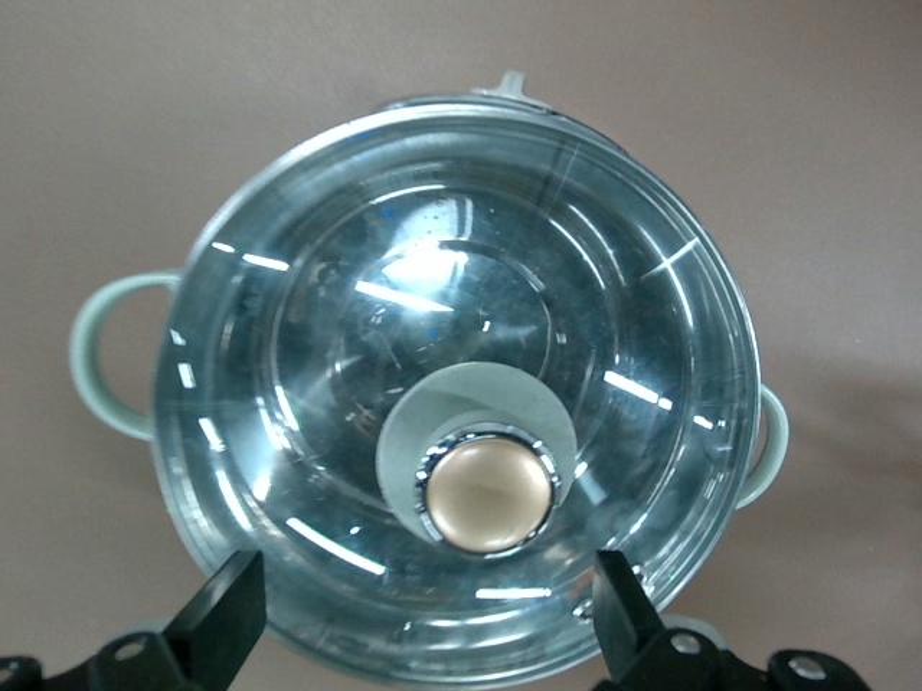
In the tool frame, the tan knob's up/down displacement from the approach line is two centimetres up.
